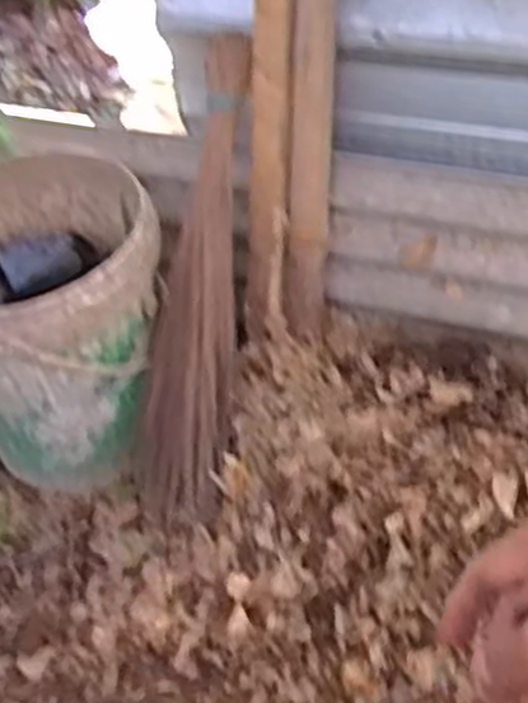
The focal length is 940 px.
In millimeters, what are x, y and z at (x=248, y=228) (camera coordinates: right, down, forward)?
(-19, -156, 1157)

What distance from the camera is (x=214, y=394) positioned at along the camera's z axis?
108.2 centimetres

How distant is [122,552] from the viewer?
114.0 cm

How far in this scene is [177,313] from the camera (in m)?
1.100

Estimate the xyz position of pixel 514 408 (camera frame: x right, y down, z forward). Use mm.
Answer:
(299, 66, 1116)

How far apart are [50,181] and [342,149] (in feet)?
1.264

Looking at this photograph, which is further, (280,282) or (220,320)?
(280,282)

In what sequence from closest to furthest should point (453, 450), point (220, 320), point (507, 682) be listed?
1. point (507, 682)
2. point (453, 450)
3. point (220, 320)

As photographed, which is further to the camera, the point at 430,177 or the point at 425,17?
the point at 430,177

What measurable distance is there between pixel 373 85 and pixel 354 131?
61 mm

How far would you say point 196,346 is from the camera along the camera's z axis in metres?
1.079

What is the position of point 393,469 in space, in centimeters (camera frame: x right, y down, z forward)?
(13.4, 11.9, 97.4)

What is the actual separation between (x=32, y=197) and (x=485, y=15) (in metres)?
0.604

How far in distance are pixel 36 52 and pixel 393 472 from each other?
6.039 feet

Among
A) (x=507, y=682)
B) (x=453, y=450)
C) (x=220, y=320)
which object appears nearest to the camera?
(x=507, y=682)

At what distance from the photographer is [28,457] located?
1163 mm

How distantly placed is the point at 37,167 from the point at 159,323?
10.71 inches

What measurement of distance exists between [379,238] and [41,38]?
1.610 m

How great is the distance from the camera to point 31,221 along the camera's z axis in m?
1.214

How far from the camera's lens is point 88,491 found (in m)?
1.193

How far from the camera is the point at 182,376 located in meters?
1.085

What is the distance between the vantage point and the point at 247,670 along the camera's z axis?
962 millimetres
